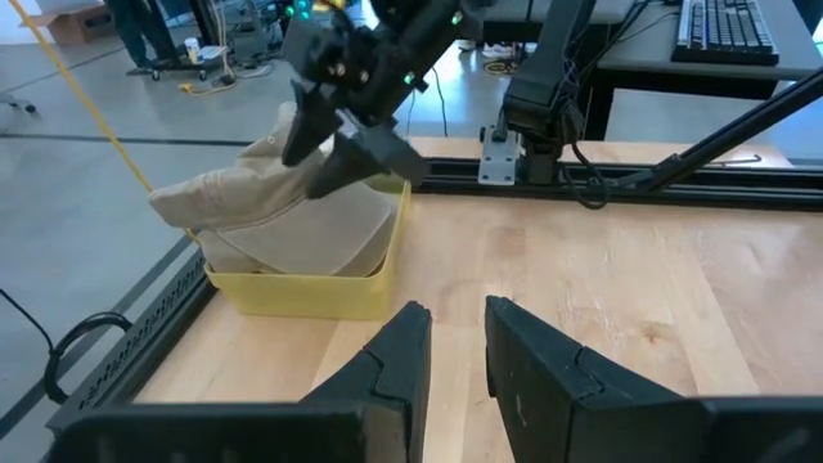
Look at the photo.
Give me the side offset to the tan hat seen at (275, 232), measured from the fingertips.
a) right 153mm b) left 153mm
b

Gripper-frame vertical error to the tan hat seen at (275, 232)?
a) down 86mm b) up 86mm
a

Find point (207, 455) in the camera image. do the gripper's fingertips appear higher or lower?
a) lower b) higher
b

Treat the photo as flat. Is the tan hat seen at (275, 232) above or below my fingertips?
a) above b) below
a

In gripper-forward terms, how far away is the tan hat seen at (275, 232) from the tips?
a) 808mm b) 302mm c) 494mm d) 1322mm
b

